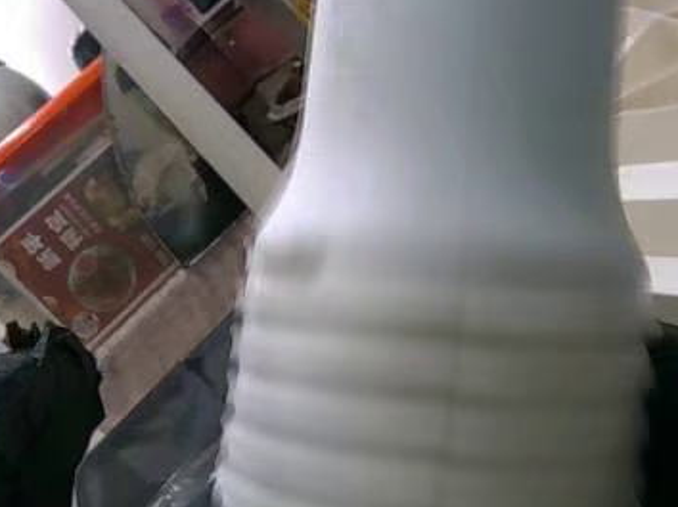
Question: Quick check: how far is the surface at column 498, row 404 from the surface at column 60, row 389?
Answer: 4.8 cm

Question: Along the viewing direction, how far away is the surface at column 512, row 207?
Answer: 7.3 cm

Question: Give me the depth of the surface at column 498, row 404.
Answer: 7.3 cm

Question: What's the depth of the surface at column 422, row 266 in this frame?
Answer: 7.2 cm

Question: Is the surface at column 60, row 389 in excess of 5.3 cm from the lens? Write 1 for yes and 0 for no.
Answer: 1

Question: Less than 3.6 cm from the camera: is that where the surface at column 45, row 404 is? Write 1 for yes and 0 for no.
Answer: 0

